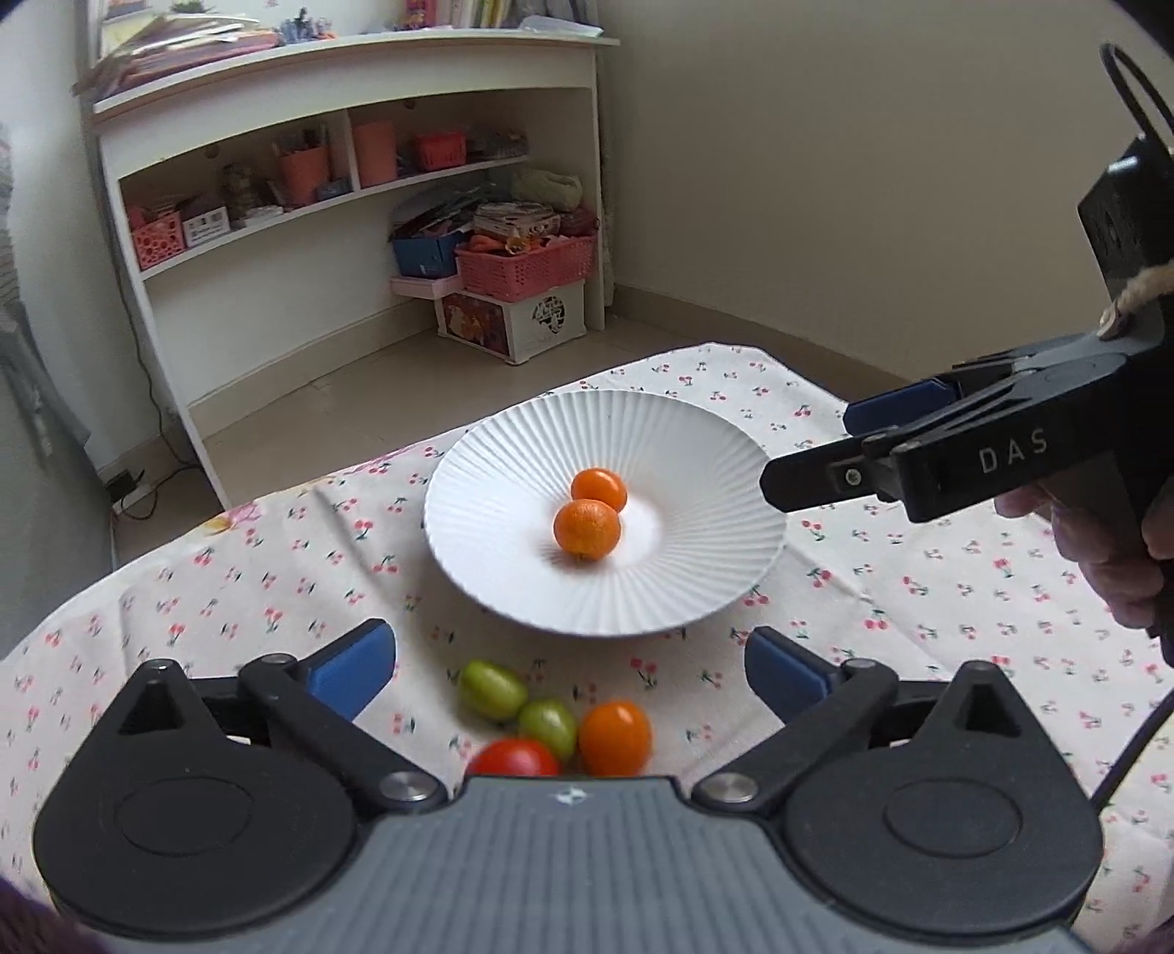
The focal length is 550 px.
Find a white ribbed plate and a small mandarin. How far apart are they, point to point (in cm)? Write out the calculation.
White ribbed plate: pixel (703, 534), depth ≈ 31.7 cm
Small mandarin: pixel (593, 485), depth ≈ 33.7 cm
Offset across the image ≈ 7.1 cm
Depth offset = 33.7 − 31.7 = 2.0 cm
Distance = √(offset across the image² + depth offset²) = √(7.1² + 2.0²) = 7.4 cm
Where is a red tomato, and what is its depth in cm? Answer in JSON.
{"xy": [511, 756], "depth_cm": 20.2}
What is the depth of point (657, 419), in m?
0.380
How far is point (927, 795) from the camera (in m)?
0.050
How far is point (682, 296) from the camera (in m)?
1.236
